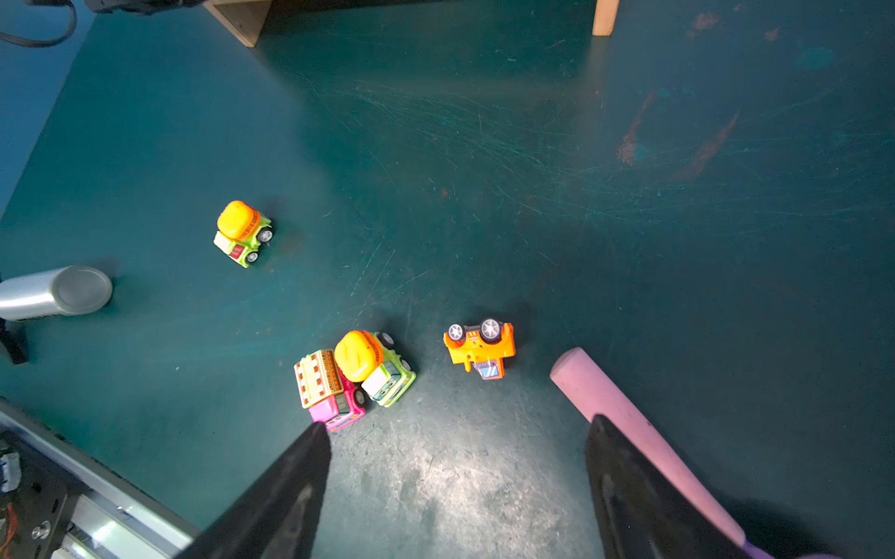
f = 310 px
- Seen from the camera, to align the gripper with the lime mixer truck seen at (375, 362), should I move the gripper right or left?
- left
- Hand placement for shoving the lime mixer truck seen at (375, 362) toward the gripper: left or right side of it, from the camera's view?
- left
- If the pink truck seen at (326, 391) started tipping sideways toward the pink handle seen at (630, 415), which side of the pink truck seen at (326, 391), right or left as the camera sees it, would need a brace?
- right
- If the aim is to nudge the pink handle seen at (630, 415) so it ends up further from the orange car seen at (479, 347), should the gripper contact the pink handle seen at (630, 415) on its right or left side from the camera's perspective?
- left
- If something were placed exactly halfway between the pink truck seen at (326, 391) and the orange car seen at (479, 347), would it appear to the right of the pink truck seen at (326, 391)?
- yes
